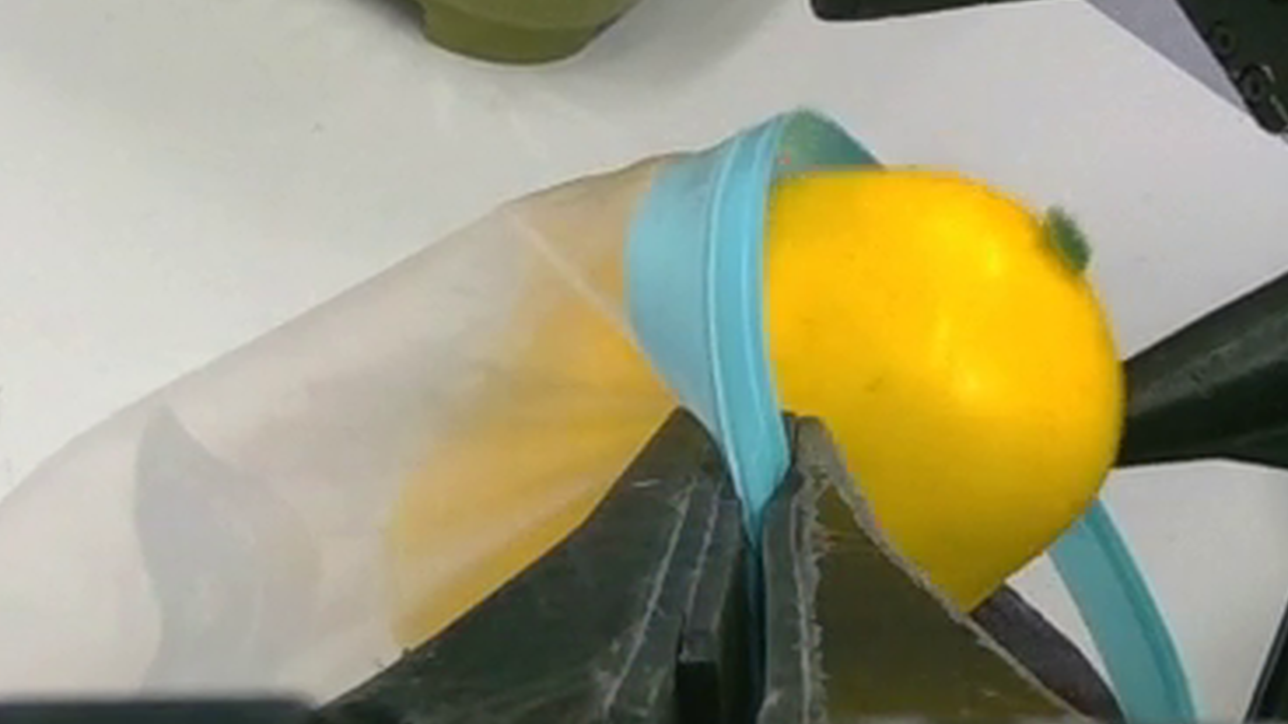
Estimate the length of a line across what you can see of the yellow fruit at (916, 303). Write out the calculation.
True span: about 4.8 cm
Edge pixels: (813, 172), (1079, 510)
Span in the image = sqrt((1079 - 813)^2 + (510 - 172)^2) = 430 px
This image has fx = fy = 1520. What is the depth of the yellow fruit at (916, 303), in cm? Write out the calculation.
Depth = focal length * true span / span in the image = 1520 * 4.8 / 430 = 17.0 cm
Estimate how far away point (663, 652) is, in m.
0.087
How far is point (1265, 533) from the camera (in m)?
0.592
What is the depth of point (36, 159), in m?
0.480
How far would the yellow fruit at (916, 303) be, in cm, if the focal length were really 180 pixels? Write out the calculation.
Depth = focal length * true span / span in the image = 180 * 4.8 / 430 = 2.0 cm
